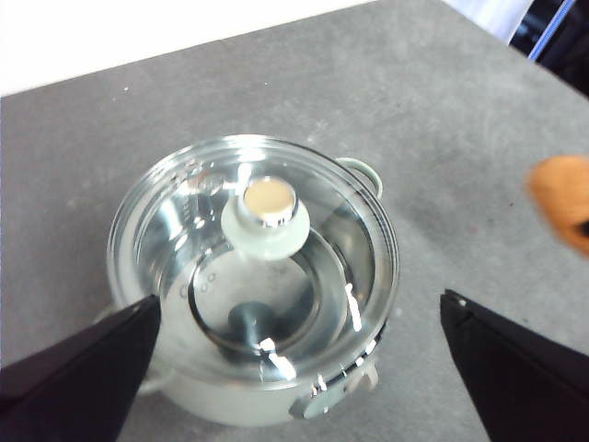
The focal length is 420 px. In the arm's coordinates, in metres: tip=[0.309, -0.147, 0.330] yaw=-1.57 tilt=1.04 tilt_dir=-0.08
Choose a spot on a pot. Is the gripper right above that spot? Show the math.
Pot: at (268, 388)
Spot straight below the gripper: below the image
Error right in the image ≈ -0.002 m
Error up in the image ≈ 0.030 m
Image right, in the arm's axes = (cos(yaw), sin(yaw)) = (cos(-1.57), sin(-1.57)) = (0.001, -1.000)
Image up, in the arm's axes = (-sin(yaw), cos(yaw)) = (1.000, 0.001)
Move = error right * image right + error up * image up = -0.002 * (0.001, -1.000) + 0.030 * (1.000, 0.001) = (0.030, 0.002) m
Target = tip + move = (0.309, -0.147) + (0.030, 0.002) = (0.339, -0.145) m
Distance to move = sqrt(0.030^2 + 0.002^2) = 0.030 m
Lined up (within 0.02 m)? 0.030 >= 0.02, so no
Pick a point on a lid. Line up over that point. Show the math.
Lid: at (253, 267)
Spot straight below the gripper: below the image
Error right in the image ≈ -0.020 m
Error up in the image ≈ 0.196 m
Image right, in the arm's axes = (cos(yaw), sin(yaw)) = (cos(-1.57), sin(-1.57)) = (0.001, -1.000)
Image up, in the arm's axes = (-sin(yaw), cos(yaw)) = (1.000, 0.001)
Move = error right * image right + error up * image up = -0.020 * (0.001, -1.000) + 0.196 * (1.000, 0.001) = (0.196, 0.020) m
Target = tip + move = (0.309, -0.147) + (0.196, 0.020) = (0.505, -0.127) m
Distance to move = sqrt(0.196^2 + 0.020^2) = 0.197 m
Lined up to begin with (within 0.02 m)? 0.197 >= 0.02, so no
